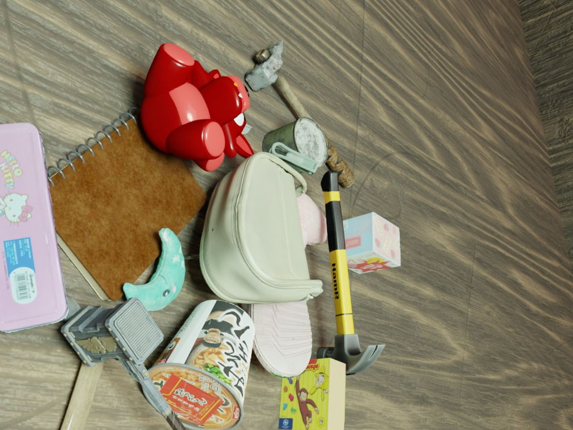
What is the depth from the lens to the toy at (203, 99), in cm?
75.0
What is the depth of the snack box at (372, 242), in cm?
102.1
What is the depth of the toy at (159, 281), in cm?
68.4
